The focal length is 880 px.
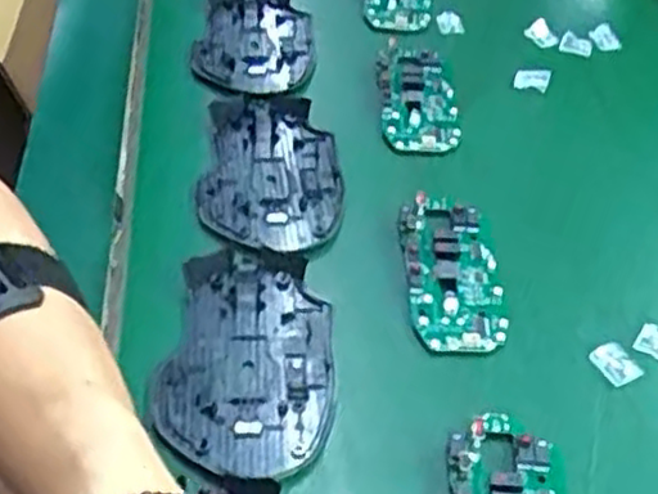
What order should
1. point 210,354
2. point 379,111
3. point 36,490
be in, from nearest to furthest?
point 36,490, point 210,354, point 379,111

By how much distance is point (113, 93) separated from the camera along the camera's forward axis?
19.78 inches

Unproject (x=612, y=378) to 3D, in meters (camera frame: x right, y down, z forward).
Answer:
(0.127, 0.059, 0.392)

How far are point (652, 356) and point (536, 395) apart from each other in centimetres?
6.2

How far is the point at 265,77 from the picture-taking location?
50.6 centimetres

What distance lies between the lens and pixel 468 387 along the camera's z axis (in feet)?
1.259

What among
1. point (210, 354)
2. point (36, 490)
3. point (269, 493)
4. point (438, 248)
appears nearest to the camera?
point (36, 490)

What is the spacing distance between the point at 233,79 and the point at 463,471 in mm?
268

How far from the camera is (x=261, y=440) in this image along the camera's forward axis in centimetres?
35.7

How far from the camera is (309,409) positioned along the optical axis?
1.215ft

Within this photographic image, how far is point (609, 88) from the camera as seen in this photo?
1.793 feet

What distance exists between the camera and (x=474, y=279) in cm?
42.0

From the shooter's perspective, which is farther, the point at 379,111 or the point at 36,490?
the point at 379,111

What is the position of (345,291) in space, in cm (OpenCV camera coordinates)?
(0.8, 2.1, 41.1)

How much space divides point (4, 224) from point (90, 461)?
0.107m

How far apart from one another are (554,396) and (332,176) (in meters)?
0.161

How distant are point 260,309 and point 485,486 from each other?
0.413ft

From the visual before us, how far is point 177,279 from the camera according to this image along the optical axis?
15.84 inches

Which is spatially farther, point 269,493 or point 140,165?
point 140,165

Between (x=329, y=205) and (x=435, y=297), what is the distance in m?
0.078

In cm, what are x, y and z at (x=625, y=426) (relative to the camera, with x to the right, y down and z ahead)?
(12.8, 7.8, 38.0)

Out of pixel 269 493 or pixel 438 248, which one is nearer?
pixel 269 493

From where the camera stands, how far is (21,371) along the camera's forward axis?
26.2 centimetres
